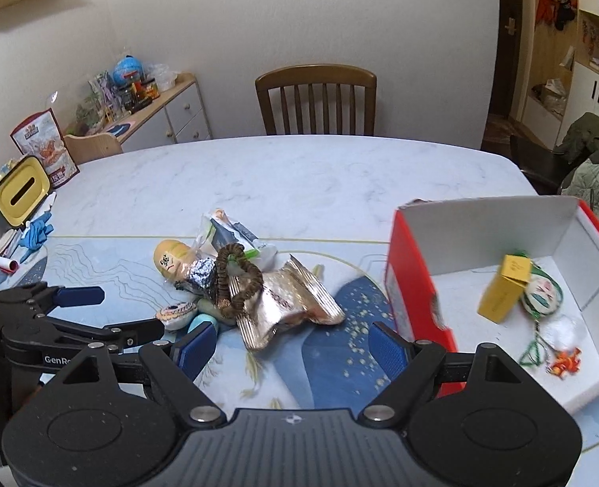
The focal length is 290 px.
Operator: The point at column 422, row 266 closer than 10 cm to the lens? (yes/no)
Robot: No
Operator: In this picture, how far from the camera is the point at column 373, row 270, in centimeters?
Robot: Close to 34.5 cm.
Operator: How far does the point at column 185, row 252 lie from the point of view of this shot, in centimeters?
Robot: About 33.4 cm.
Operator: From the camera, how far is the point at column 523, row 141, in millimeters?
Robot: It's 1186 mm away.
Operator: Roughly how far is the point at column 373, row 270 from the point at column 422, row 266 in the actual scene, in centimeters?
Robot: My estimate is 13.8 cm.
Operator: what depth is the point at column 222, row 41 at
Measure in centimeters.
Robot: I'd say 98.3 cm.
